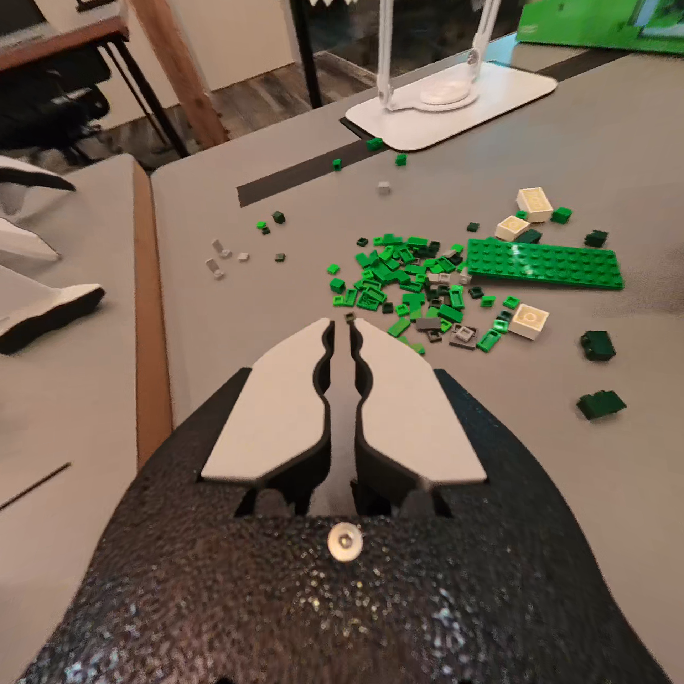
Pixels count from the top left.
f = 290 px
Of the black strip at (307,174) and pixel (96,57), nearest the camera position is the black strip at (307,174).
Of pixel (657,407) and pixel (478,301), nearest the camera position is pixel (657,407).
Of pixel (23,462) and pixel (437,186), nearest the camera position is pixel (23,462).
